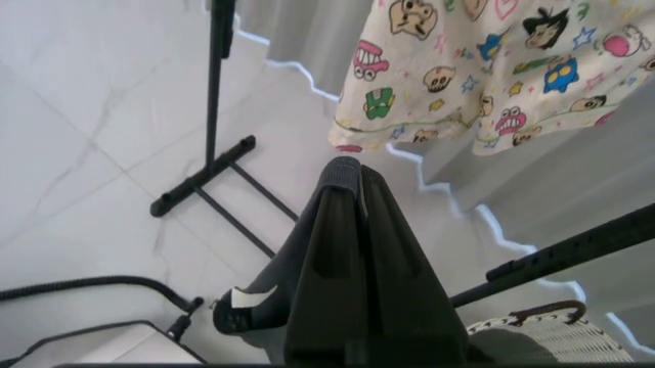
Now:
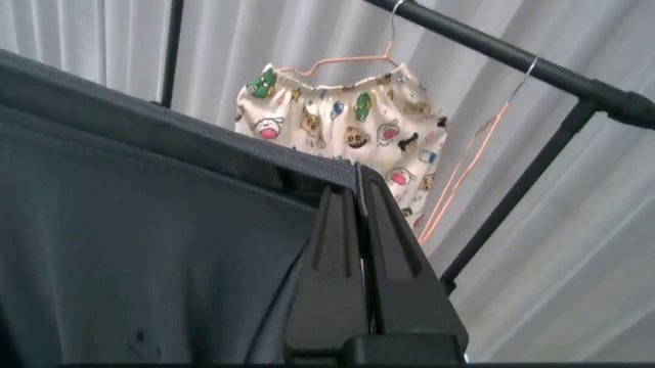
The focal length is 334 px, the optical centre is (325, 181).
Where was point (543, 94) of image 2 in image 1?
out of view
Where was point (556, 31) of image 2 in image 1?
out of view
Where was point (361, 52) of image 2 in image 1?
out of view
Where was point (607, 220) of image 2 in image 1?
out of view
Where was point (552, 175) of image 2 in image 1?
out of view
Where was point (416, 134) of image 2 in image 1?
out of view
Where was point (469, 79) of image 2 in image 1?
out of view
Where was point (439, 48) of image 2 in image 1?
out of view
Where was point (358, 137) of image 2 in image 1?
out of view
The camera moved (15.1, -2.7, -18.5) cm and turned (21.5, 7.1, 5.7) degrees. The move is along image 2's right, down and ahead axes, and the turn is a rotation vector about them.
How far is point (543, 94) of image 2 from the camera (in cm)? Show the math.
Match in image 1: out of view, so can't triangulate
Estimated depth ≈ 94.3 cm
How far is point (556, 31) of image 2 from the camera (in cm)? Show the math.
Match in image 1: out of view, so can't triangulate
Estimated depth ≈ 88.7 cm
